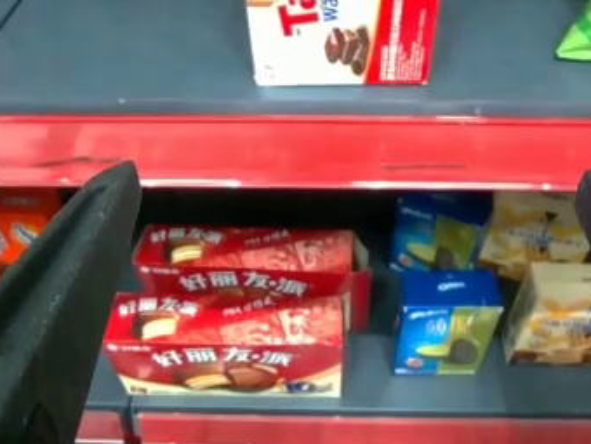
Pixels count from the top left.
[INFO] depth to the spot at (477, 6): 13.5 in
[INFO] the spot at (504, 148) depth (from camera): 11.0 in
[INFO] the spot at (164, 11) vs the spot at (525, 378) farther: the spot at (525, 378)
[INFO] lens-to-spot at (239, 415) distance: 23.4 in
[INFO] lens-to-spot at (445, 211) distance: 23.5 in
[INFO] measured distance the spot at (477, 6) to the spot at (164, 11): 7.6 in
[INFO] the spot at (386, 439) camera range: 23.7 in
